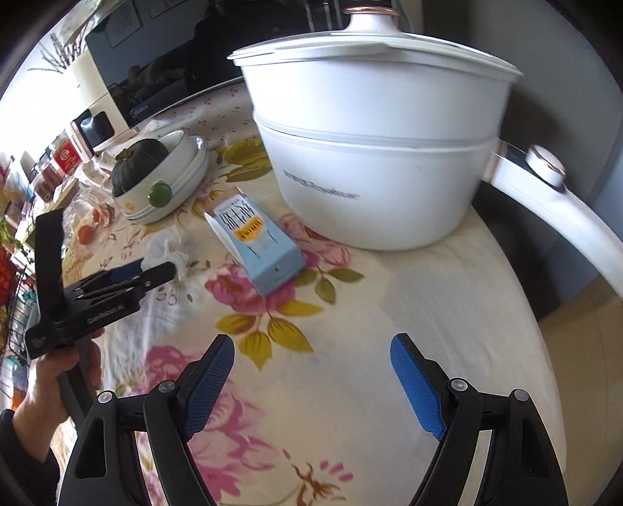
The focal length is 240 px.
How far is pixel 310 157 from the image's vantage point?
0.142 m

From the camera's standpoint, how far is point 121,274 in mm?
203

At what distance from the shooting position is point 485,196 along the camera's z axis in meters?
0.239

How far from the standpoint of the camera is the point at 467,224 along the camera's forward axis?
0.704 feet

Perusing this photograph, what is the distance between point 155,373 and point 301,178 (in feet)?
0.726

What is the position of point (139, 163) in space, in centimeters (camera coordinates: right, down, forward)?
(-23.8, -15.1, 23.9)

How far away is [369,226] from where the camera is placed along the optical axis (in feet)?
0.592

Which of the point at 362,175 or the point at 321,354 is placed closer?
the point at 362,175

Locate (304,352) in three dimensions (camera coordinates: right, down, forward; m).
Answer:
(-0.007, 0.061, 0.179)

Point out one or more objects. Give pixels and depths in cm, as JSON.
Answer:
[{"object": "tissue", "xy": [171, 248], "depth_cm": 21.9}, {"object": "carton", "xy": [261, 245], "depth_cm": 19.2}]

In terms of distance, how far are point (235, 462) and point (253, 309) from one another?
0.439 feet

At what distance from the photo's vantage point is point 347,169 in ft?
0.452

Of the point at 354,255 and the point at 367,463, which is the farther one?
the point at 354,255

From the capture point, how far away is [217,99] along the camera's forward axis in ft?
0.947

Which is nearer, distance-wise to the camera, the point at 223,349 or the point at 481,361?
the point at 223,349

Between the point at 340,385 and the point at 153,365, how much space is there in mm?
180

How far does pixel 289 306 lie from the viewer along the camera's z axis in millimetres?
200

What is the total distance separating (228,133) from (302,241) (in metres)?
0.291
